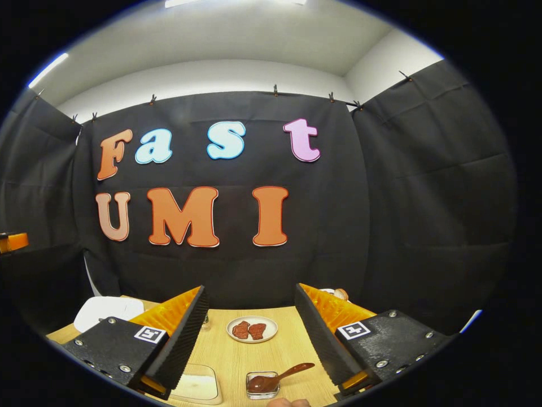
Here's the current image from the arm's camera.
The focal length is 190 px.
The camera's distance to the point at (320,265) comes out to 81 centimetres.
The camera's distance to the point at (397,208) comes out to 70 centimetres.
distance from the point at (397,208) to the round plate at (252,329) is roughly 86 centimetres
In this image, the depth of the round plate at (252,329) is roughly 53 centimetres.
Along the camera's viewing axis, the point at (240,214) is 77 centimetres out.
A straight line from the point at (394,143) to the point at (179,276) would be 132 centimetres long.
